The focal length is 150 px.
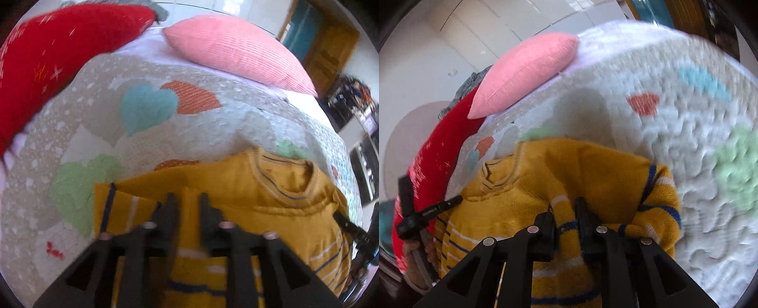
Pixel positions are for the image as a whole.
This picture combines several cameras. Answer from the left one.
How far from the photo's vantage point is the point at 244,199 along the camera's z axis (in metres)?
0.143

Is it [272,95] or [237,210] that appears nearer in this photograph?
[237,210]

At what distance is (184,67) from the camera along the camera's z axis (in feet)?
0.906

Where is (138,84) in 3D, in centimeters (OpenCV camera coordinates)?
(-8.1, -12.3, 20.9)

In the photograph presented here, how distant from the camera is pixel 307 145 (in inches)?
9.09

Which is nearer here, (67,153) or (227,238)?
(227,238)

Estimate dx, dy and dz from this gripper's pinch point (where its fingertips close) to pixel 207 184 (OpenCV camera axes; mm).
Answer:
(21, -10, 12)

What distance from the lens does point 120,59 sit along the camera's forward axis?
0.243 metres

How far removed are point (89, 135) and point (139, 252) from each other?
15.6 cm

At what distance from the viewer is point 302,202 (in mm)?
144

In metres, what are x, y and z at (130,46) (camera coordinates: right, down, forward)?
(-0.195, -0.387, 0.366)

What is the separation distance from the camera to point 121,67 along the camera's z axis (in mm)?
230

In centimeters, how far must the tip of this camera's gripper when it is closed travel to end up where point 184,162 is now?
4.2

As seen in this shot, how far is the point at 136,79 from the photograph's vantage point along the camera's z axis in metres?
0.216

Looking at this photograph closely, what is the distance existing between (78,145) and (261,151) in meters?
0.232

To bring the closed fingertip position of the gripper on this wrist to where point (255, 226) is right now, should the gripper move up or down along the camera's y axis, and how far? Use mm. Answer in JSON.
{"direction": "down", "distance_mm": 27}

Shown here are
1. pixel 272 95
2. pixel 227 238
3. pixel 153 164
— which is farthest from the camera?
pixel 272 95

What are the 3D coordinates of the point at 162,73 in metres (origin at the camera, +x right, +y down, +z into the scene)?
(-0.045, -0.159, 0.236)

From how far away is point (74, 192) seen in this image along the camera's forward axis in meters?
0.114

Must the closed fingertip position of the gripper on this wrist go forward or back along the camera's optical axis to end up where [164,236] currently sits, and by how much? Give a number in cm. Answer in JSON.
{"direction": "back", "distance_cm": 5.7}

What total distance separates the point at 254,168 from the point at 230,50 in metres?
0.257

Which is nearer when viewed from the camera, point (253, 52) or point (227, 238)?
point (227, 238)

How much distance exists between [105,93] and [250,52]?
12.04 inches

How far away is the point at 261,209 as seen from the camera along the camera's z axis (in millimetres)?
128

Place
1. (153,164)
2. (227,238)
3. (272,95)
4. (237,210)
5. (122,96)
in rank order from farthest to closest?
(272,95) → (122,96) → (153,164) → (237,210) → (227,238)

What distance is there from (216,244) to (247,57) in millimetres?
346

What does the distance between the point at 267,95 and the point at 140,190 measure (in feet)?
1.128
